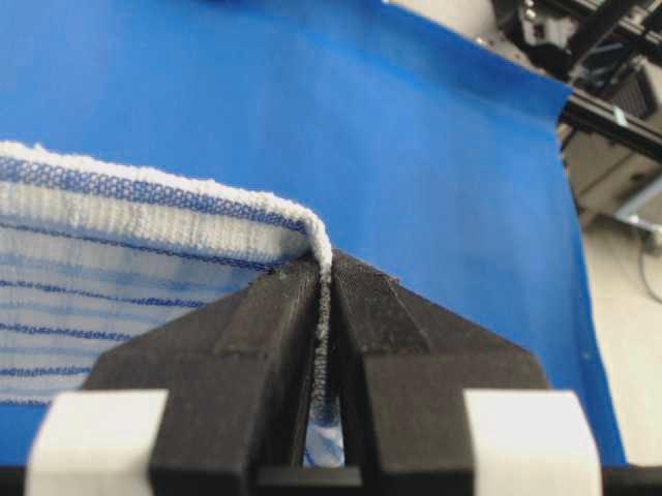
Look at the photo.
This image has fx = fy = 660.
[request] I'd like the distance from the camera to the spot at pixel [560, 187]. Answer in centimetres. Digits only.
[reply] 50.7
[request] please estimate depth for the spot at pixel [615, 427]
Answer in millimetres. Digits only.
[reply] 387
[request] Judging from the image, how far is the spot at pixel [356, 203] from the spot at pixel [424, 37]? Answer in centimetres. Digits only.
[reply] 18.9
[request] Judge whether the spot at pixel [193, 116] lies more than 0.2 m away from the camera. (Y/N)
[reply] Y
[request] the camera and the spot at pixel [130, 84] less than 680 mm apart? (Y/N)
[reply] Y
